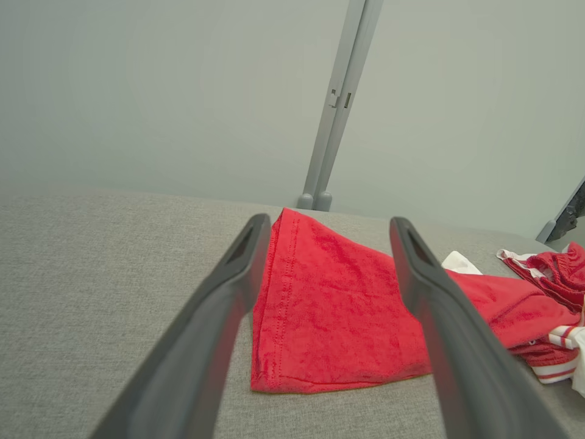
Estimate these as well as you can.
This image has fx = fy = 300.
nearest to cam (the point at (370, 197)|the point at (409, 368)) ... the point at (409, 368)
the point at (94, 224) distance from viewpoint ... 31 cm
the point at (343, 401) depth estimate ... 20 cm
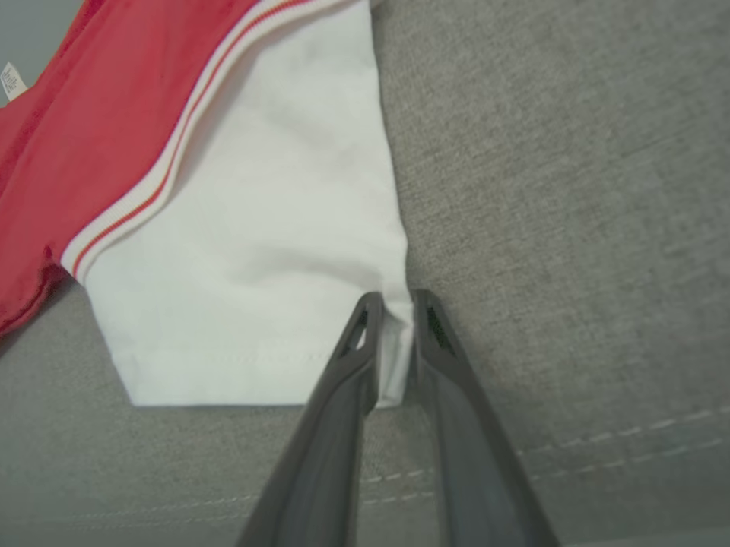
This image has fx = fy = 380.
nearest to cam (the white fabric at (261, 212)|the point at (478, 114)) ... the point at (478, 114)
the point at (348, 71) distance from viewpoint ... 11 cm
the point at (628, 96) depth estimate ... 7 cm
